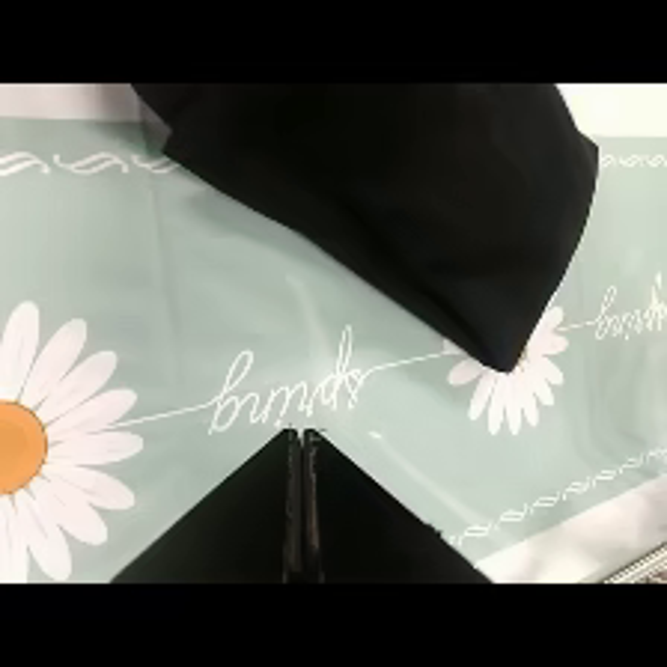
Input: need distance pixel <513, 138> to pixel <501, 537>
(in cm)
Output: 24.6
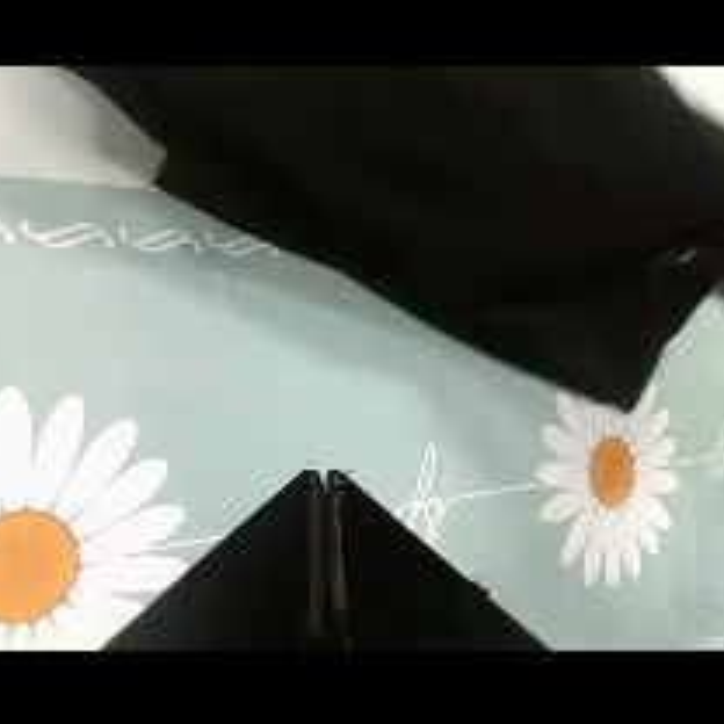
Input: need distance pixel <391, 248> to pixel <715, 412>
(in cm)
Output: 26.4
